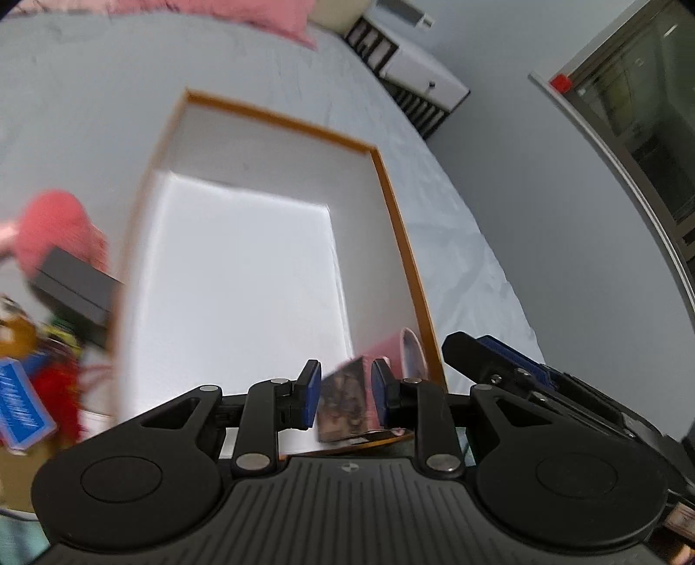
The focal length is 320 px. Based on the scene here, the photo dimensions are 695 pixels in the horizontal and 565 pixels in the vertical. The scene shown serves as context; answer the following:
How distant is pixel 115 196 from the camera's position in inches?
10.78

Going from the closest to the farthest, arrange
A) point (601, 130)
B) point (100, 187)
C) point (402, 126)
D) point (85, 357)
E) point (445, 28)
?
1. point (85, 357)
2. point (100, 187)
3. point (402, 126)
4. point (601, 130)
5. point (445, 28)

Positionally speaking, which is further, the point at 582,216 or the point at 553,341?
the point at 553,341

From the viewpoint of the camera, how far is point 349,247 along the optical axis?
359 millimetres

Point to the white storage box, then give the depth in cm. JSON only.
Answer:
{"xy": [243, 278], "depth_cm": 31.0}

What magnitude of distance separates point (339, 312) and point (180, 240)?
0.184 m

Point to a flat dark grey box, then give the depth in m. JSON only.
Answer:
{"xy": [76, 283], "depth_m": 0.156}

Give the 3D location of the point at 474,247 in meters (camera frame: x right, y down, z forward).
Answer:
(0.260, -0.088, 0.634)

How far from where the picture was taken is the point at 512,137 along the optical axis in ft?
3.961

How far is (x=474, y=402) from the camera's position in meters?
0.087

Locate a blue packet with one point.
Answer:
[20,409]

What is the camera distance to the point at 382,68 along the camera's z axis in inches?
40.33

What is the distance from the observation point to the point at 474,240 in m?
0.654

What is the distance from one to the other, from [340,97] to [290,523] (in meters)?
0.816

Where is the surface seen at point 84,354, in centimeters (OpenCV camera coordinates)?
(-21.7, 5.3, 19.6)

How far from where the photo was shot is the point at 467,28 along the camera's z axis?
1.210m

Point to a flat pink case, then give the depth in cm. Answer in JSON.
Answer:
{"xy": [408, 352], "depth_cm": 23.4}

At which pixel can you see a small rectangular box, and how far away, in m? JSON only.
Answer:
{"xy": [345, 404], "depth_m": 0.233}

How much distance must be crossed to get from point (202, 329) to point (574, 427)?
27.5cm

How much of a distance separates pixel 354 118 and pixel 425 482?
0.735m

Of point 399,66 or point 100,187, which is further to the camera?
point 399,66

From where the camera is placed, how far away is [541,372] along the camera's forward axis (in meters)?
0.154
